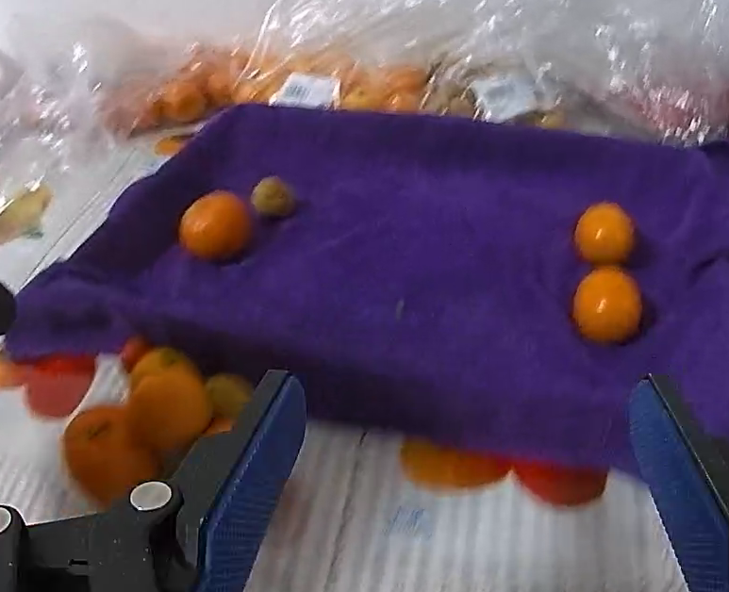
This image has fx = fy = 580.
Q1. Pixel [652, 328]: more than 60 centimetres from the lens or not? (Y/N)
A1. N

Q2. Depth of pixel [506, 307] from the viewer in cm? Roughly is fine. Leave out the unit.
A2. 27

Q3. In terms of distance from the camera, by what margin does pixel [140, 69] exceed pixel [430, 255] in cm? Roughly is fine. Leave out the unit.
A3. 13

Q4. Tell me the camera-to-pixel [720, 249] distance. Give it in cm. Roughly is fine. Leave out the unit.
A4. 24

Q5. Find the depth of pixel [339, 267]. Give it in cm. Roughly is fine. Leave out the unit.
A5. 31

